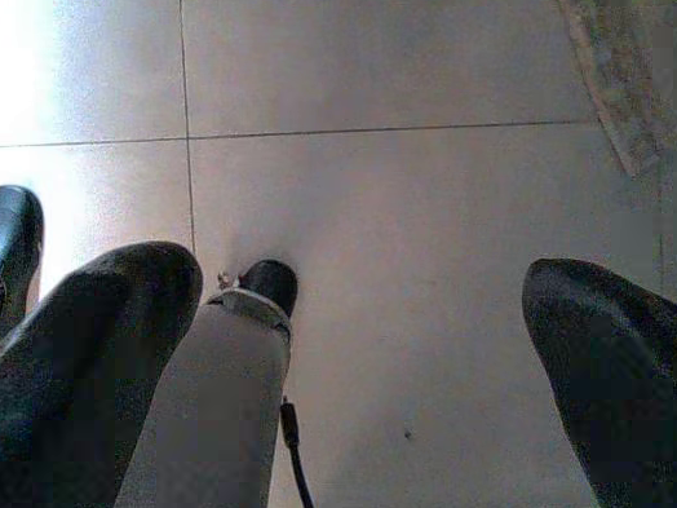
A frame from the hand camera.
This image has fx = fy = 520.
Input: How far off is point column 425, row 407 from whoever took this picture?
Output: It's roughly 25.3 inches from the lens.
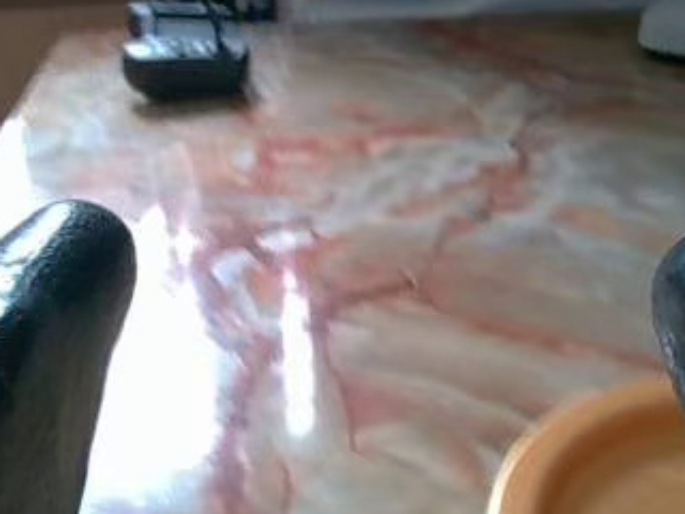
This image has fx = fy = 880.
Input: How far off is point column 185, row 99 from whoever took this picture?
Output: It's roughly 23.7 inches from the lens.
